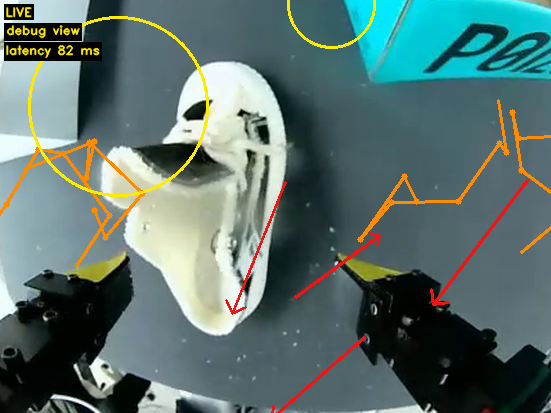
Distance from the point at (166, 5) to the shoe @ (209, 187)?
Estimated: 27.8 centimetres.
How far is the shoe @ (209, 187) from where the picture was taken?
I'd say 15.2 centimetres.
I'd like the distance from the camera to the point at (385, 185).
Somewhere near 24.7 centimetres.
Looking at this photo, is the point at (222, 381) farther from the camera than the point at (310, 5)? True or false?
true
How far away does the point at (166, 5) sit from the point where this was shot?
Looks like 25.4 centimetres.
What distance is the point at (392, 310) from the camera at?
Around 7.4 centimetres.
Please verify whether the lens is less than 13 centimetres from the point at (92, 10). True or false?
false
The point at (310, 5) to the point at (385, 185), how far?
About 20.2 centimetres.
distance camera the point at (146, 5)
Depth: 25.8 centimetres.
